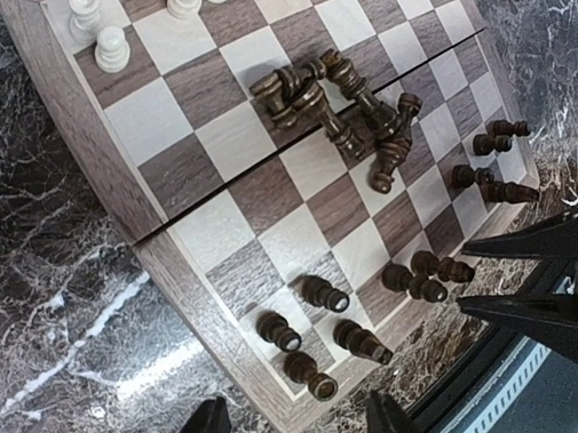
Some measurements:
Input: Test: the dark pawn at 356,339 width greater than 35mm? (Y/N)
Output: N
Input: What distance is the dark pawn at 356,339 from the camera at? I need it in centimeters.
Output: Somewhere near 19.4cm.
